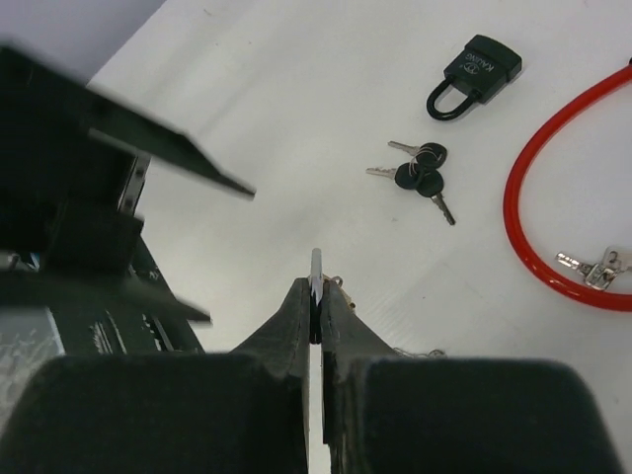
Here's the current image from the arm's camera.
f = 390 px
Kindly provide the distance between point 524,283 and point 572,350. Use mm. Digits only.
58
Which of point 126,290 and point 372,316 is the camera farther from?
point 372,316
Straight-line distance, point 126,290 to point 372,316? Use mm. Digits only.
208
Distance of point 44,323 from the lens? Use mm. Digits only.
514
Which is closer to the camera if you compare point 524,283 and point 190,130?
point 524,283
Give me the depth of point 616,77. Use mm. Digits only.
326
